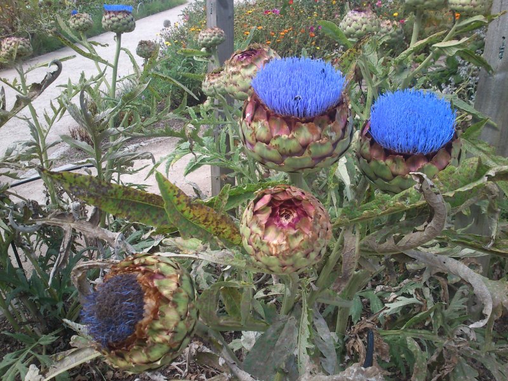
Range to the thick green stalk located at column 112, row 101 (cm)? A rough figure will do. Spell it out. Two hundred thirty-three centimetres.
